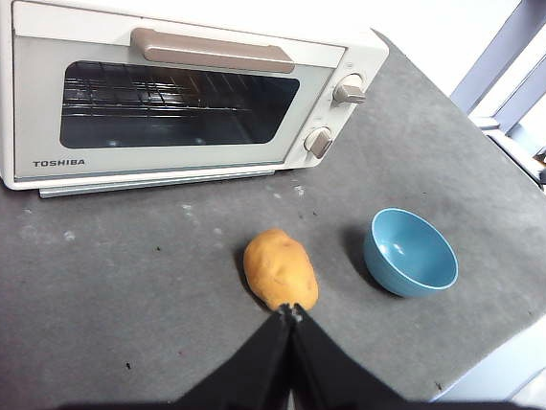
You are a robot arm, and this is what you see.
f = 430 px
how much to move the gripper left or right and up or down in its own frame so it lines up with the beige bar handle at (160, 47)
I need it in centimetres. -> Move the gripper 9.2 cm left and 8.4 cm up.
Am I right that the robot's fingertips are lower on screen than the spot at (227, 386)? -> No.
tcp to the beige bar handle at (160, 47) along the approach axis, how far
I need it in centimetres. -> 22.9 cm along the approach axis.
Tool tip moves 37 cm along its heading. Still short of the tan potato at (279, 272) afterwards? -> no
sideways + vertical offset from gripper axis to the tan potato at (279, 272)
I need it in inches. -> The alignment correction needed for the tan potato at (279, 272) in the end effector's frame is 0.4 in left and 4.5 in down.
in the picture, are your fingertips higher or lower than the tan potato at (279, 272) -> In the picture, the fingertips appear lower than the tan potato at (279, 272).
